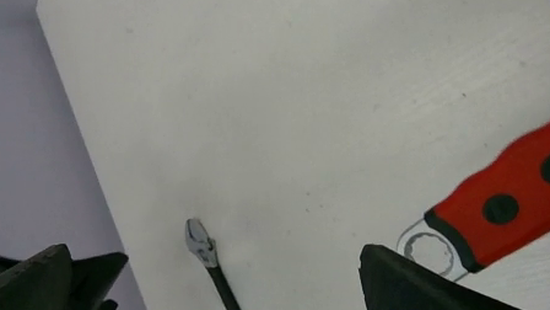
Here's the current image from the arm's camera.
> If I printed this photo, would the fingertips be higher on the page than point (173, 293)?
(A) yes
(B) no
A
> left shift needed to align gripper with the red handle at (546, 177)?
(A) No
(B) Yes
A
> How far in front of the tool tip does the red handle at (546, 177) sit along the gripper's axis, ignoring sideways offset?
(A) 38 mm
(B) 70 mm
A
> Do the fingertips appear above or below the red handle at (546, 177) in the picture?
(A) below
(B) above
A
